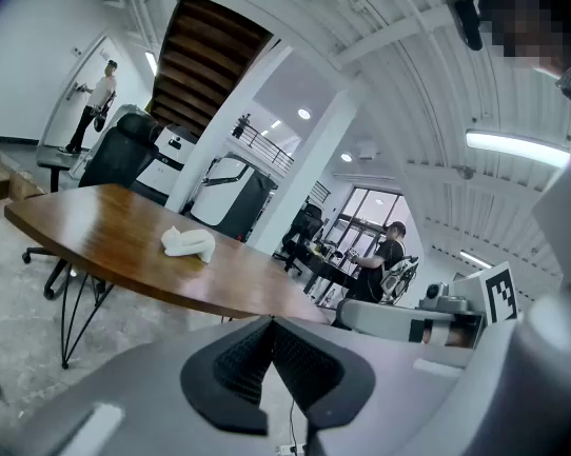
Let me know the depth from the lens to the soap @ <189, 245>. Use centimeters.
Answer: 40 centimeters
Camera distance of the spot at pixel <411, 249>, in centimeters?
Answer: 494 centimeters
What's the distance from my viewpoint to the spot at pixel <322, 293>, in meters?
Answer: 2.04 meters
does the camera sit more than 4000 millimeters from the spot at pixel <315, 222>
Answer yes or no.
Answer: no
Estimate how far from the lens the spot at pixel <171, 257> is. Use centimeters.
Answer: 36 centimeters
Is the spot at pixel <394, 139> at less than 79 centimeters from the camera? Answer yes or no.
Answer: no
